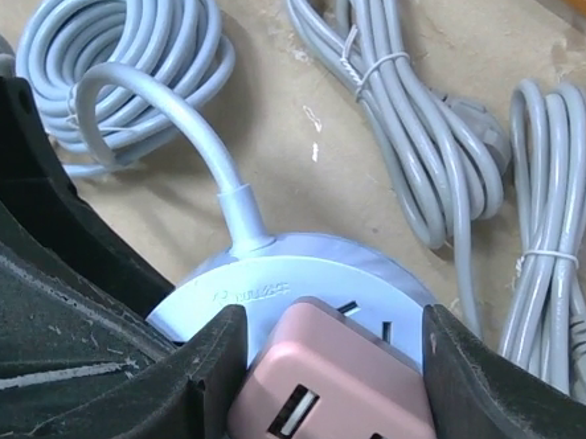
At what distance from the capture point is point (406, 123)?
0.827ft

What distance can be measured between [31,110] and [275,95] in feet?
0.486

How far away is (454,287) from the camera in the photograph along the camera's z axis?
268mm

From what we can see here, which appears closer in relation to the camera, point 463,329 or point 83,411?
point 83,411

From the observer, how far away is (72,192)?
0.649ft

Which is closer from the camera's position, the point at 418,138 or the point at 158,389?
the point at 158,389

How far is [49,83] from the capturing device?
310 millimetres

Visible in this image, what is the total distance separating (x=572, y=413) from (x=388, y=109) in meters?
0.202

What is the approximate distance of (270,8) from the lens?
1.089 ft

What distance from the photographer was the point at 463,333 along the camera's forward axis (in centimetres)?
11.4

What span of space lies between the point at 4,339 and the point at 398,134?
0.570 ft

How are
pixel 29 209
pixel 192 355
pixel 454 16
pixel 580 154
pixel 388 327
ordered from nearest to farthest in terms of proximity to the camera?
pixel 192 355 → pixel 388 327 → pixel 29 209 → pixel 580 154 → pixel 454 16

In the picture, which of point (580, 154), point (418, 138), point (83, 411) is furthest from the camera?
point (418, 138)

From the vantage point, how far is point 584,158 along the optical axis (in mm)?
222

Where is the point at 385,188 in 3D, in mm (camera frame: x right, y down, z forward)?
(47, -15, 289)

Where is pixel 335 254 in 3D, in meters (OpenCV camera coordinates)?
(0.012, 0.010, 0.158)

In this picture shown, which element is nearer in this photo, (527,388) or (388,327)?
(527,388)

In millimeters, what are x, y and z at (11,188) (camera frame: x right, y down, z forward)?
(-86, -9, 184)

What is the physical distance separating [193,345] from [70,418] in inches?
1.37

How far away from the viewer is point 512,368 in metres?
0.094

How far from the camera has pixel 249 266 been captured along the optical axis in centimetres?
15.6

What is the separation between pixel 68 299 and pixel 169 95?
71mm

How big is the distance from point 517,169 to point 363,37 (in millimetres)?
96
